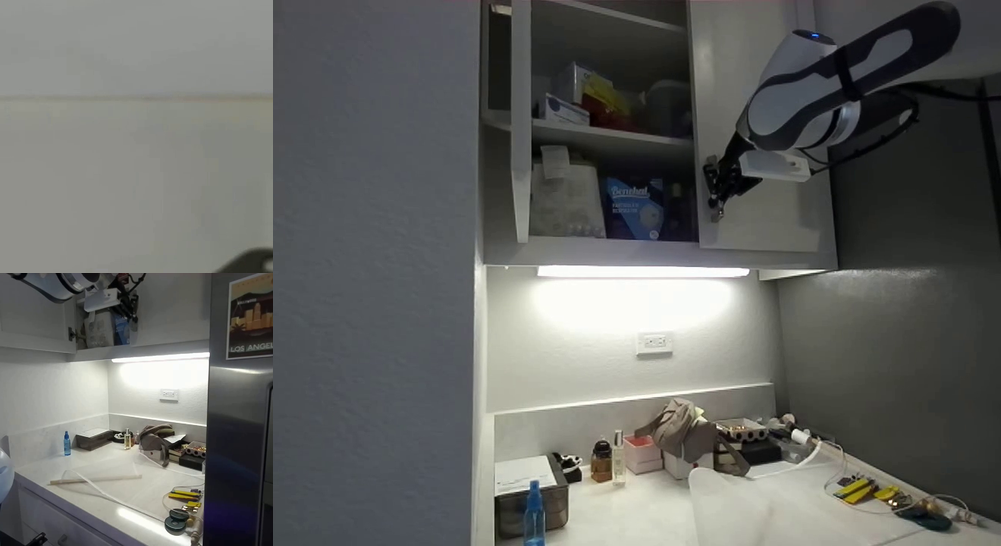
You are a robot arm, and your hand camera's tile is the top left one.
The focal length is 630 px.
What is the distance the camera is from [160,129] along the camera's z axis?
0.19 metres

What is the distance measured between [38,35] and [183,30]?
0.04m

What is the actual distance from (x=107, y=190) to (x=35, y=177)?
0.02 m

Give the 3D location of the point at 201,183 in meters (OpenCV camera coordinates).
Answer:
(0.019, 0.014, 0.188)

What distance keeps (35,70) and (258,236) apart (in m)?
0.08

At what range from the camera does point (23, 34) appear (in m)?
0.21

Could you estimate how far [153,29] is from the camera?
200 mm

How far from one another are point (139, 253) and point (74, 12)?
7.7 centimetres

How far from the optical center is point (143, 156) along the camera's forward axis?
0.635 ft

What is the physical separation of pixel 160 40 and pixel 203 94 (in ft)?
0.07

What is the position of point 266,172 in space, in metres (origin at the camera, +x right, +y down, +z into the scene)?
(0.038, 0.011, 0.185)

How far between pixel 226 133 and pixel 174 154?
0.02m

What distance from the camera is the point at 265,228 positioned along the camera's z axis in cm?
18.1

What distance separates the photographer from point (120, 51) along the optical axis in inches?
7.89

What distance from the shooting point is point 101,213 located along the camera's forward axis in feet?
0.63

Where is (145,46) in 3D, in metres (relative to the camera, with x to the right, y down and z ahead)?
(0.003, -0.028, 0.199)

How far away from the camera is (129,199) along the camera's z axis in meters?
0.19

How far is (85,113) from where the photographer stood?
199 mm
